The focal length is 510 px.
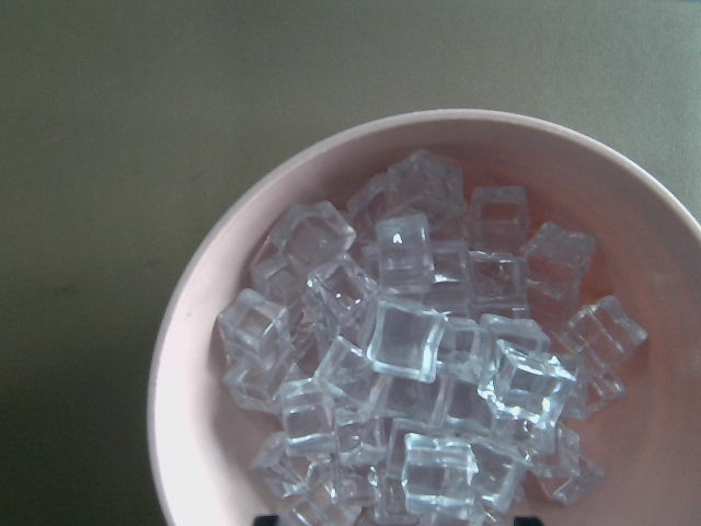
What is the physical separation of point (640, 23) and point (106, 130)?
0.279 metres

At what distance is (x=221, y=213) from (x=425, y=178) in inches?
4.57

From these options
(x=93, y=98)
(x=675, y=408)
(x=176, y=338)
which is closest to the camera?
(x=176, y=338)

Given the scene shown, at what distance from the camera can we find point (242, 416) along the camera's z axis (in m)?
0.222

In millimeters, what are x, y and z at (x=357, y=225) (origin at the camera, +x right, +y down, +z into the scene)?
(2, -15, 205)

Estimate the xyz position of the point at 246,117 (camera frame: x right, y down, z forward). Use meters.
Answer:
(-0.054, -0.074, 0.260)

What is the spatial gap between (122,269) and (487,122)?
0.644 ft

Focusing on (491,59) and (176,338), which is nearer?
(176,338)

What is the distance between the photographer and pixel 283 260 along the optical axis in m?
0.202

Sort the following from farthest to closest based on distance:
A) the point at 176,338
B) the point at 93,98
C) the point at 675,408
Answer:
the point at 93,98, the point at 675,408, the point at 176,338

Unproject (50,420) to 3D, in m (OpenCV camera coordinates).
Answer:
(-0.157, 0.083, 0.263)

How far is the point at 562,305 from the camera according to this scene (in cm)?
21.3

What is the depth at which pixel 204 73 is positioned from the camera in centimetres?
25.9

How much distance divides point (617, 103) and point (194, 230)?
0.746 ft

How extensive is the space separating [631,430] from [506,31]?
19.8 cm

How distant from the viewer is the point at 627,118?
26.1cm

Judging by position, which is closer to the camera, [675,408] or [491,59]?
[675,408]

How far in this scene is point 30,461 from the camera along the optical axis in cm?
26.3

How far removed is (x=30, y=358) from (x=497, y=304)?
0.236 metres

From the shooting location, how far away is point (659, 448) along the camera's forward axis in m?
0.203

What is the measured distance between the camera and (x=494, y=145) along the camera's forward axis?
0.179 metres

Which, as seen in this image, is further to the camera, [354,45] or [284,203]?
[354,45]

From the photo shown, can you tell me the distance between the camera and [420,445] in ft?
0.625
